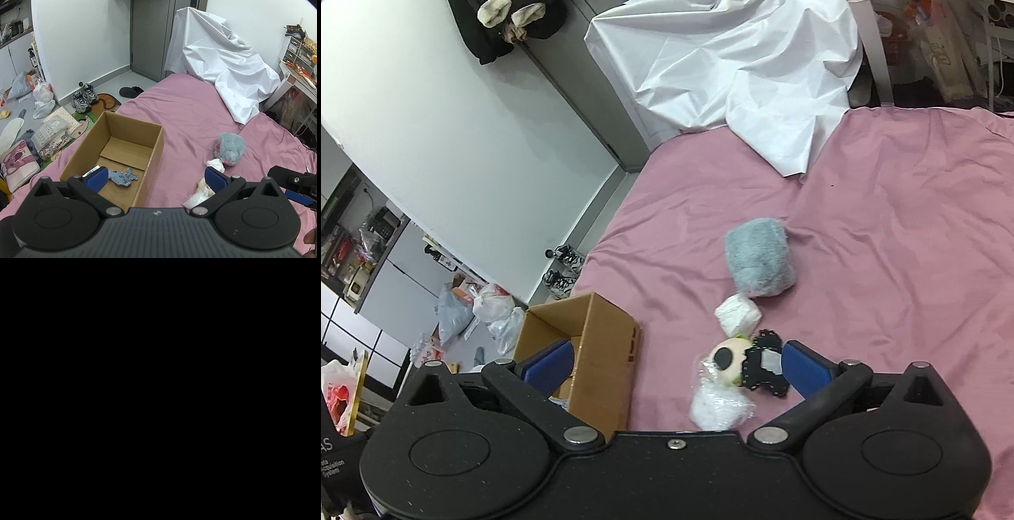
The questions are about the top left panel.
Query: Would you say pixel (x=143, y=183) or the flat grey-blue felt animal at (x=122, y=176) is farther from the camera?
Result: The flat grey-blue felt animal at (x=122, y=176) is more distant.
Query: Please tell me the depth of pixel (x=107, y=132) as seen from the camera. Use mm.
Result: The camera is 381 mm from pixel (x=107, y=132).
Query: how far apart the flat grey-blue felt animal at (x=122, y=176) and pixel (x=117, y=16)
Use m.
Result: approx 1.449 m
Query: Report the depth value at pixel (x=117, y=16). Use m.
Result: Roughly 1.049 m from the viewpoint.
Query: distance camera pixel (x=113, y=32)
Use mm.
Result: 1156 mm.
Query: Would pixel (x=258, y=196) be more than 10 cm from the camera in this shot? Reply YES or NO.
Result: NO.
